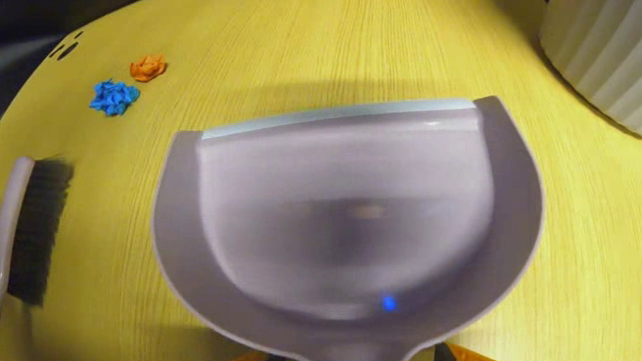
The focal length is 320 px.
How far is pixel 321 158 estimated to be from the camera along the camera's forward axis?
0.588 feet

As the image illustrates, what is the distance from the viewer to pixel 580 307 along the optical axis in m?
0.123

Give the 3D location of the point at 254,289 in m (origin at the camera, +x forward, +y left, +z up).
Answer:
(0.157, 0.037, -0.065)

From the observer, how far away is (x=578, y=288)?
12.9cm

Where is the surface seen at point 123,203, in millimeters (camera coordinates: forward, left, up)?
(211, 156, -14)

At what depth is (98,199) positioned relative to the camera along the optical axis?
219 mm

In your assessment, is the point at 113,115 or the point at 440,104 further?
the point at 113,115

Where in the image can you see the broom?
(18,241)

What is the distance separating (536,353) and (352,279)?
0.120 m

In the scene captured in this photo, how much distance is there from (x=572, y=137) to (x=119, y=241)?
0.348 m

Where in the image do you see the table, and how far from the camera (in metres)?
(610, 270), 0.128 metres

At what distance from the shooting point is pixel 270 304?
5.95 inches

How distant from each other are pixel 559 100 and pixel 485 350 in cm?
22.0

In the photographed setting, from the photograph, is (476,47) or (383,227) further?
(476,47)

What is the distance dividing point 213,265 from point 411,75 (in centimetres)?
20.0

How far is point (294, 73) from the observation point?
23.6cm

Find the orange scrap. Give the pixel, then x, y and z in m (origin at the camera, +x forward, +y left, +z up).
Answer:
[149, 67], at (0.266, 0.176, 0.136)

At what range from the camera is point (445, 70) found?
8.59 inches

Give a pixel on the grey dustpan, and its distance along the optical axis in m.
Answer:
(345,211), 0.166 m

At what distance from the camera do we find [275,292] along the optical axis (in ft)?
0.508

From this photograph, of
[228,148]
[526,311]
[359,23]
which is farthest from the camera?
[359,23]
